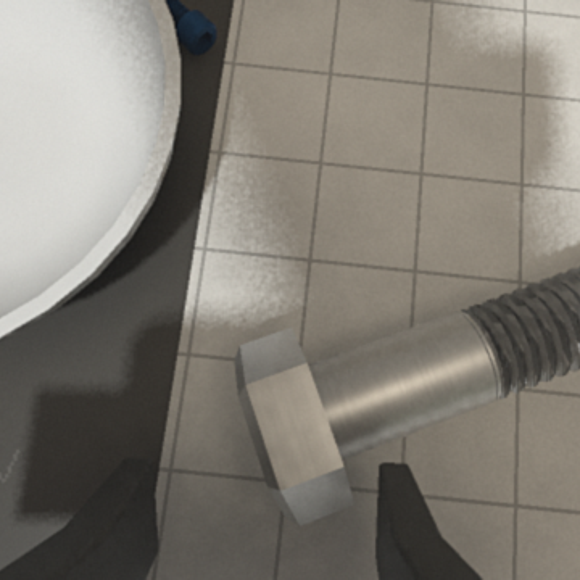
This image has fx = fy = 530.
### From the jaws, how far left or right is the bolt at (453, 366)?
right 0.034m

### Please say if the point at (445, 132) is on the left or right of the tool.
right

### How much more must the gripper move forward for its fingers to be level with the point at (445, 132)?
about 0.055m

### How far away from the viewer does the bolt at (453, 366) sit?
about 0.097m

